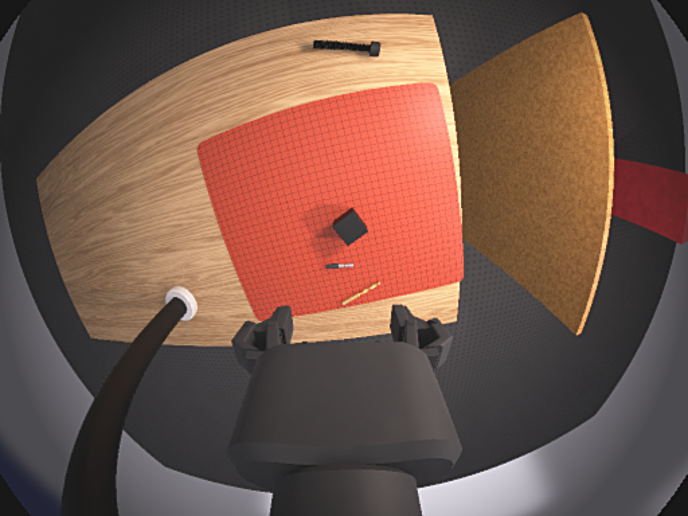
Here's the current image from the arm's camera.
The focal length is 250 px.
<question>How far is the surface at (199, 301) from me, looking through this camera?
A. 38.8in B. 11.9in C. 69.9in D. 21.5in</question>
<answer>D. 21.5in</answer>
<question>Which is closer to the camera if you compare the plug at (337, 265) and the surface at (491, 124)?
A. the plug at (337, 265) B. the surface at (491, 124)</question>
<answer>A. the plug at (337, 265)</answer>
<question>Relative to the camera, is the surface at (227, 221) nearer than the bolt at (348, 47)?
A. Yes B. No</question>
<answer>B. No</answer>
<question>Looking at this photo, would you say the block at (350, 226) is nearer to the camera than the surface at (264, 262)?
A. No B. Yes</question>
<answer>B. Yes</answer>
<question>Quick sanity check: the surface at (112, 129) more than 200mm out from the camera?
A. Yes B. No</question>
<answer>A. Yes</answer>
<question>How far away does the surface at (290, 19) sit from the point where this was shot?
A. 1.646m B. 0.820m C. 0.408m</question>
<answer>B. 0.820m</answer>
